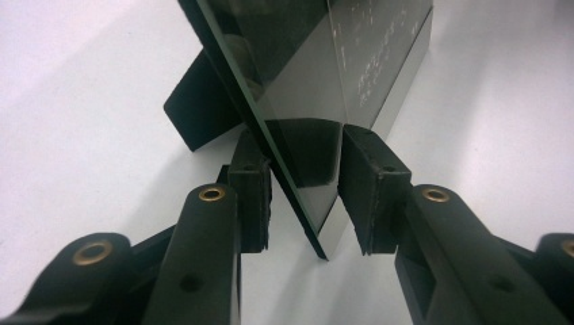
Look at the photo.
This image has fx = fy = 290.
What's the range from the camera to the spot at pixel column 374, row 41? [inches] I'd estimate 4.4 in.
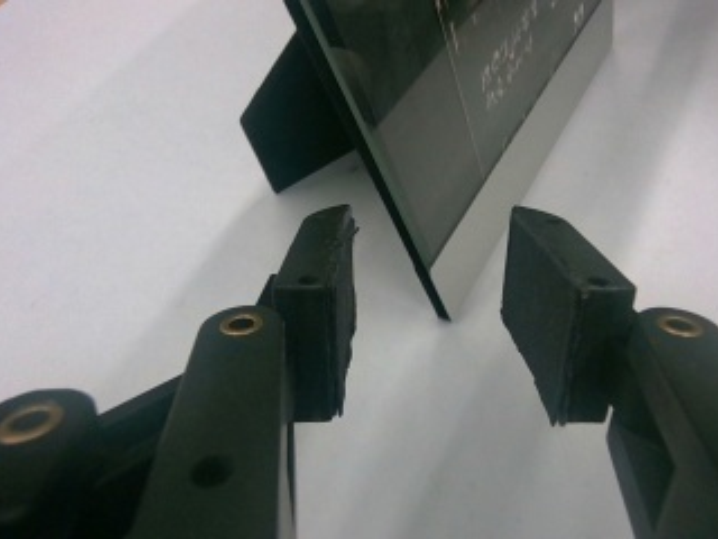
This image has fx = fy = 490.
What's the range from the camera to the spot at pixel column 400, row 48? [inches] I'd estimate 4.2 in.
